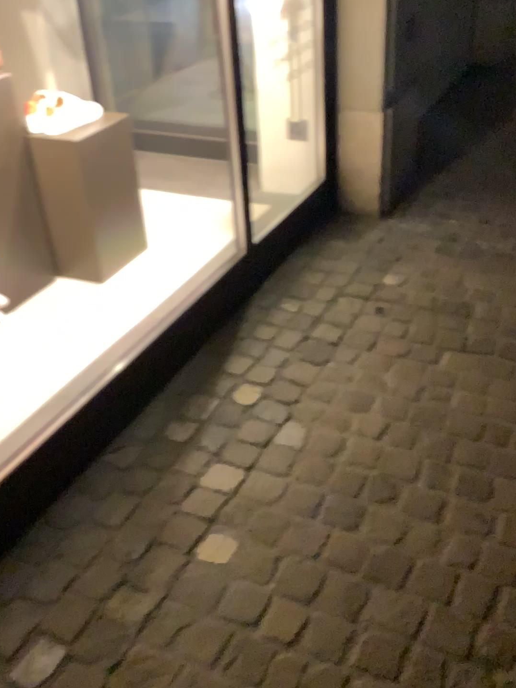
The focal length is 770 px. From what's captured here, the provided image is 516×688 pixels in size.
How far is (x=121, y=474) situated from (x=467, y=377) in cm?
100

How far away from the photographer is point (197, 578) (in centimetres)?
164

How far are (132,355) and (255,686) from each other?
937mm

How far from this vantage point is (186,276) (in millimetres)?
2564

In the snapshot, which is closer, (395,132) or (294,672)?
(294,672)

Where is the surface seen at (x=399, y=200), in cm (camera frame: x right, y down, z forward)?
(60, -61, 325)

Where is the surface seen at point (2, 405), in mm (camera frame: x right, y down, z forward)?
(-671, 162, 2059)

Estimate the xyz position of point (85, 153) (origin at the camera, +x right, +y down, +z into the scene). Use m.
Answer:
(-0.55, -0.61, 2.45)

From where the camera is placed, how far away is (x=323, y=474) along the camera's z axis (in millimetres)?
1896

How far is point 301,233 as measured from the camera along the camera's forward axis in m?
3.00

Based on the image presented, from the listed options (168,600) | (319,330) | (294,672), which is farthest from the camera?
(319,330)

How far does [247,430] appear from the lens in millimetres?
2030

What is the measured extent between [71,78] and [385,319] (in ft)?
6.66

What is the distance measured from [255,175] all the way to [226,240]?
16.6 inches

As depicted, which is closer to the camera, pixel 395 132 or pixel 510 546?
pixel 510 546

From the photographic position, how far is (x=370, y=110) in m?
2.92

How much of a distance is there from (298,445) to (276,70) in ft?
5.36

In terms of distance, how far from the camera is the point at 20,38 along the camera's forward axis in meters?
3.37

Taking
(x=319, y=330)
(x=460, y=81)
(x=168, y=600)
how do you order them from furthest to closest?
(x=460, y=81) > (x=319, y=330) > (x=168, y=600)

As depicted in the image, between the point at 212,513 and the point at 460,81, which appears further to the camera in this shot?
the point at 460,81

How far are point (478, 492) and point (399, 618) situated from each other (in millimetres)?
412

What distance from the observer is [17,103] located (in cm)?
239

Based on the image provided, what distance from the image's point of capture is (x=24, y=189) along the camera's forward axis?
2476mm
